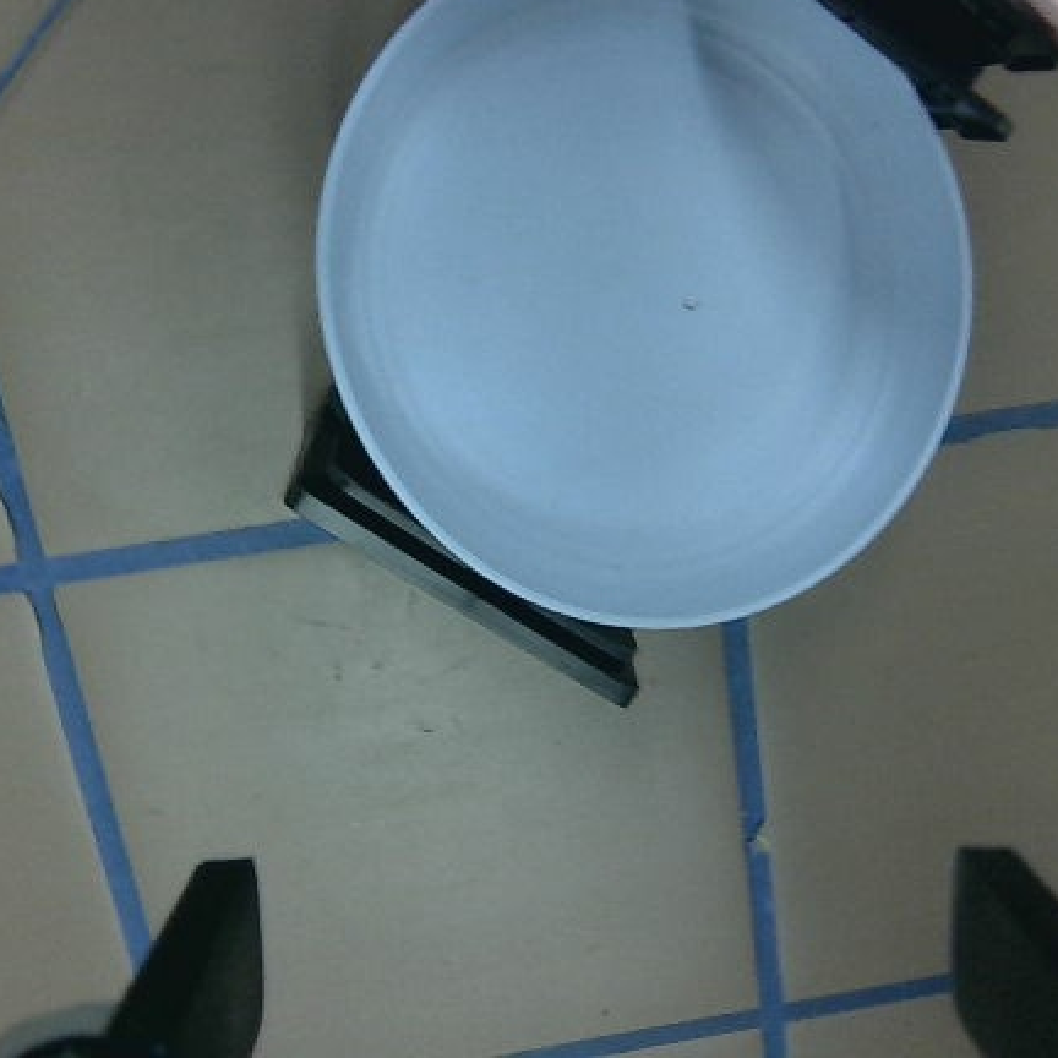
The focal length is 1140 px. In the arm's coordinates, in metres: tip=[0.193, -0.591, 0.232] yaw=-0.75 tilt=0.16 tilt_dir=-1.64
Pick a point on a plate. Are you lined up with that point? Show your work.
Plate: at (645, 251)
Spot straight below the gripper: (492, 527)
Gap right in the image ≈ 0.052 m
Gap up in the image ≈ 0.077 m
Image right, in the arm's axes = (cos(yaw), sin(yaw)) = (cos(-0.75), sin(-0.75)) = (0.732, -0.682)
Image up, in the arm's axes = (-sin(yaw), cos(yaw)) = (0.682, 0.732)
Move = gap right × image right + gap up × image up = 0.052 × (0.732, -0.682) + 0.077 × (0.682, 0.732) = (0.091, 0.021) m
New position = tip + move = (0.193, -0.591) + (0.091, 0.021) = (0.284, -0.570) m
Distance to move = √(0.091² + 0.021²) = 0.093 m
Lined up (within 0.02 m)? 0.093 ≥ 0.02, so no
